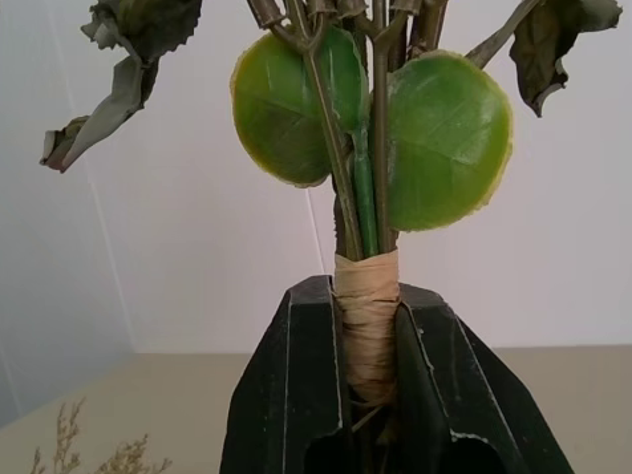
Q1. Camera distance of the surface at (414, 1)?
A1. about 0.084 meters

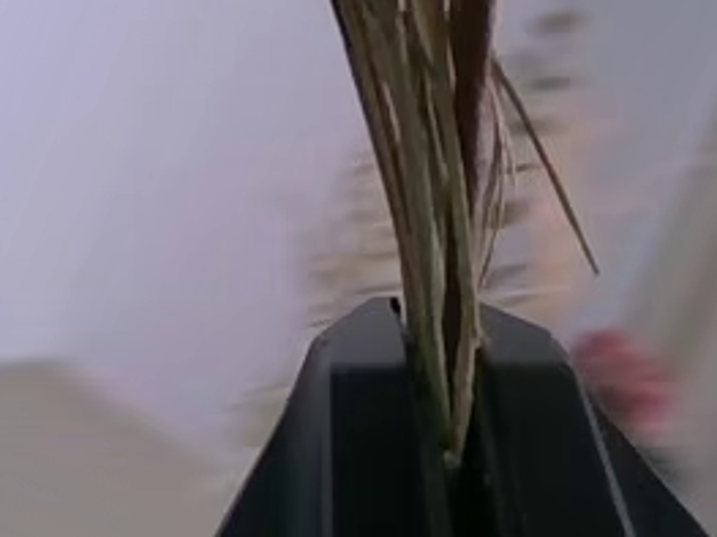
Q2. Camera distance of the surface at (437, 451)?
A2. about 0.070 meters

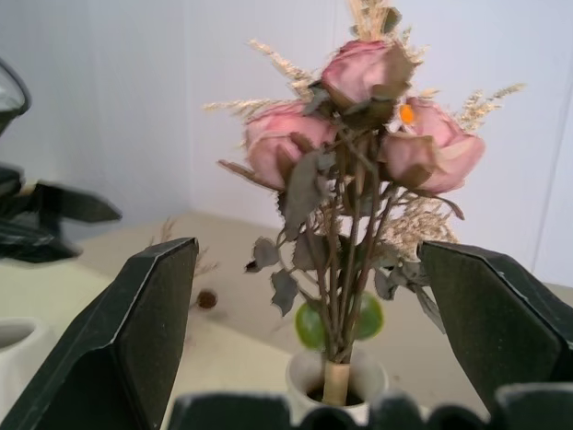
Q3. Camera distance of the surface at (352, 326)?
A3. about 0.180 meters

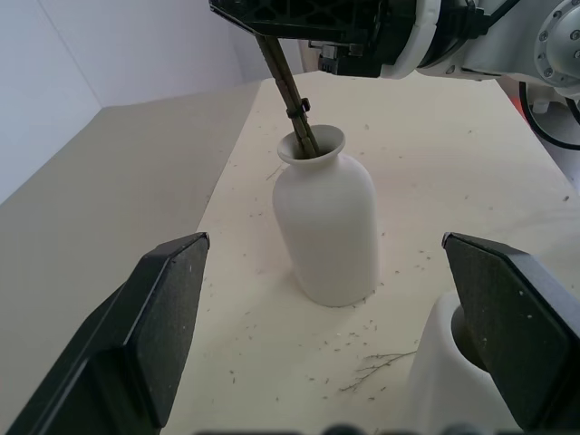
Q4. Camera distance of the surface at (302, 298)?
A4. about 0.311 meters

